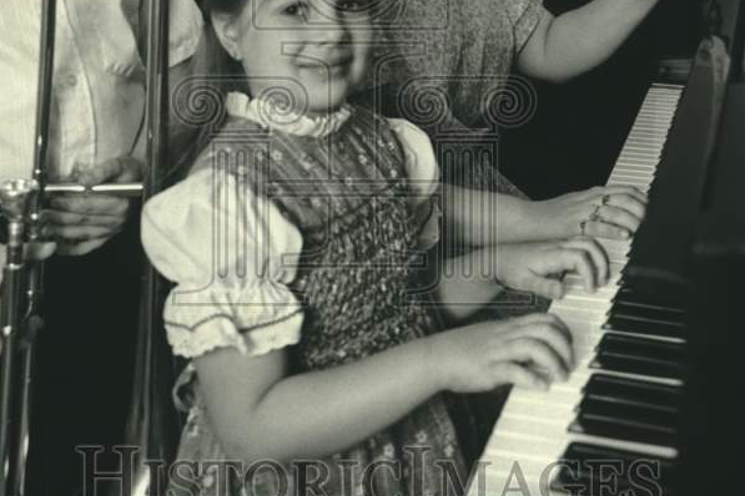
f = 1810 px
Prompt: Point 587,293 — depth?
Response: Roughly 63.7 in.

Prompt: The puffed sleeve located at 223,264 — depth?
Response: Roughly 64.3 in.

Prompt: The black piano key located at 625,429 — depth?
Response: Roughly 57.9 in.

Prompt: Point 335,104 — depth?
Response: Roughly 67.5 in.

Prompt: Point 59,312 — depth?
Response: Roughly 69.1 in.

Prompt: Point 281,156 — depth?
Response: Roughly 66.6 in.

